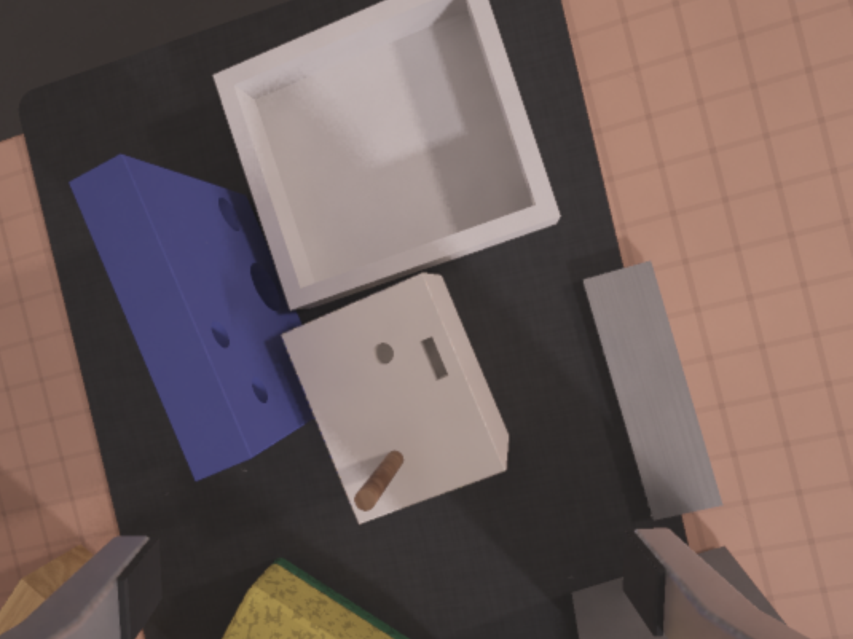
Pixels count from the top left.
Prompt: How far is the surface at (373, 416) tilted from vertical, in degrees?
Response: 90°

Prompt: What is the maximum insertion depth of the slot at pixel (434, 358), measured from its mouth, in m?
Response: 0.009 metres

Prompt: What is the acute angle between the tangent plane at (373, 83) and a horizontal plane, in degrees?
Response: 0°

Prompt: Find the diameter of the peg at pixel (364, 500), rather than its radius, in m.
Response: 0.007 metres

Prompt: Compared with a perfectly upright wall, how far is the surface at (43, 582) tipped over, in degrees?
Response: 0°

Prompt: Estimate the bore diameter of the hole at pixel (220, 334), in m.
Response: 0.010 metres

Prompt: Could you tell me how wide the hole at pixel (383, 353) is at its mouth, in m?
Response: 0.008 metres

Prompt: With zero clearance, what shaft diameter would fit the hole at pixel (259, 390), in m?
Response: 0.010 metres

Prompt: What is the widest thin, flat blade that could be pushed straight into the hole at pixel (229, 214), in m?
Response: 0.015 metres

